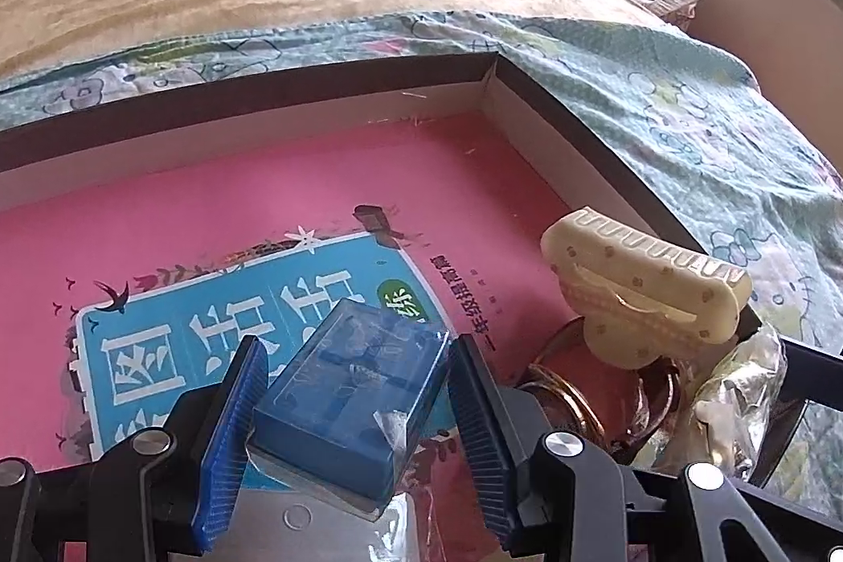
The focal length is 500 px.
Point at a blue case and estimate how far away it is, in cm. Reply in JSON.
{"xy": [339, 420], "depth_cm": 8.8}
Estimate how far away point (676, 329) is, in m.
0.129
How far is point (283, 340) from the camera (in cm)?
15.3
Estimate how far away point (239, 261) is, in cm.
17.3
